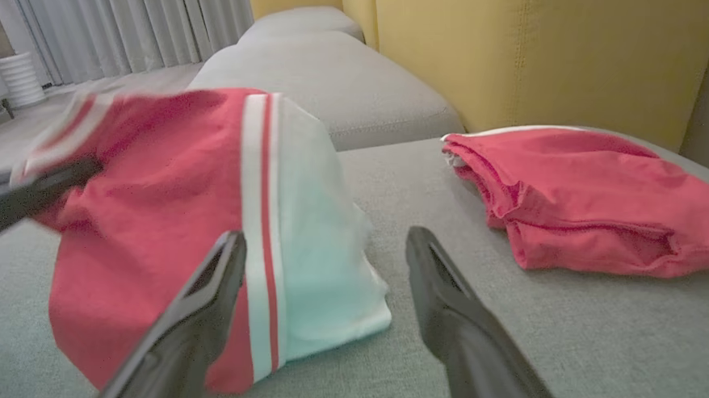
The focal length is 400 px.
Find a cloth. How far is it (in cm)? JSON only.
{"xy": [217, 158], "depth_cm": 18.1}
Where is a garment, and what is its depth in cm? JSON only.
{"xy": [601, 208], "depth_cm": 23.5}
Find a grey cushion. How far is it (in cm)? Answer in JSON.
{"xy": [375, 103], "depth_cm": 68.0}
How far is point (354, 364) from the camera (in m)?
0.205
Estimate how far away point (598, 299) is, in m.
0.222
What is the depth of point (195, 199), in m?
0.180
